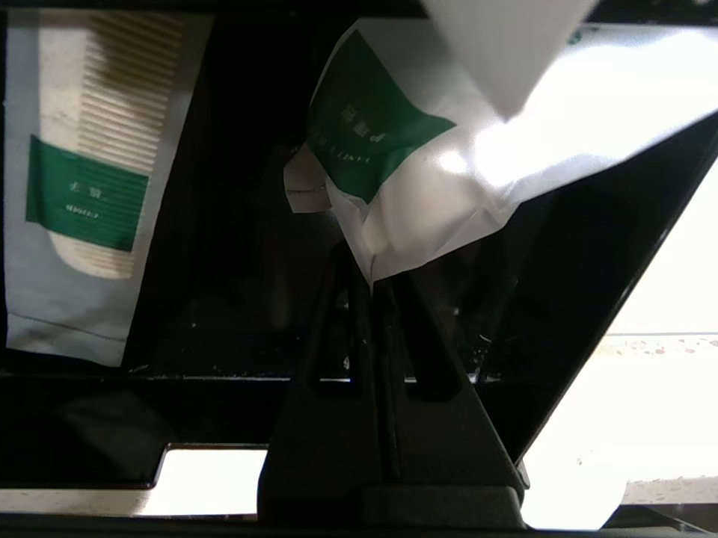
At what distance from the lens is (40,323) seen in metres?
0.157

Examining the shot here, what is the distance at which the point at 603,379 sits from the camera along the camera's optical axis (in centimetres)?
22.0

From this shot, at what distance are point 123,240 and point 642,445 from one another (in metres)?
0.261

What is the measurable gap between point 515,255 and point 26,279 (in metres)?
0.156

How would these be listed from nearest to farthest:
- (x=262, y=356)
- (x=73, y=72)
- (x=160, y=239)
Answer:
1. (x=73, y=72)
2. (x=160, y=239)
3. (x=262, y=356)

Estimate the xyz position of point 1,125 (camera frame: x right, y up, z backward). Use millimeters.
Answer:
(-97, 39, -125)

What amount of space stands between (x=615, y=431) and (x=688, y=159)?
0.189 metres

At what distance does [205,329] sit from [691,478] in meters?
0.279

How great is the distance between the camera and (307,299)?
170 millimetres

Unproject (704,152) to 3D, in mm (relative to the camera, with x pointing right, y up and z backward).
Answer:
(63, 21, -94)

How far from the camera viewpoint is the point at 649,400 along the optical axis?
9.11 inches

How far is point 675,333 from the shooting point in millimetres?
227

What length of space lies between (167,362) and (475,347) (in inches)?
4.64

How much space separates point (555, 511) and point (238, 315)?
171 millimetres

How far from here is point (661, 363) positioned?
21.8 centimetres

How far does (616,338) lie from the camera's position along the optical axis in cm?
22.3

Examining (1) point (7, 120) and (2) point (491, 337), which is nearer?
(1) point (7, 120)

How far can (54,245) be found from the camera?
0.132 m

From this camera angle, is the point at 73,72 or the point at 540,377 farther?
the point at 540,377

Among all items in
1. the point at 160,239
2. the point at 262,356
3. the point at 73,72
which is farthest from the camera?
the point at 262,356

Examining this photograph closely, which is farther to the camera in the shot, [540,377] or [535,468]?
[535,468]

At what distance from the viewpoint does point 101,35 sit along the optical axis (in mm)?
97

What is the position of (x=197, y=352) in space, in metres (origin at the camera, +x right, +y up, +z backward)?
(-0.061, -0.031, -0.179)
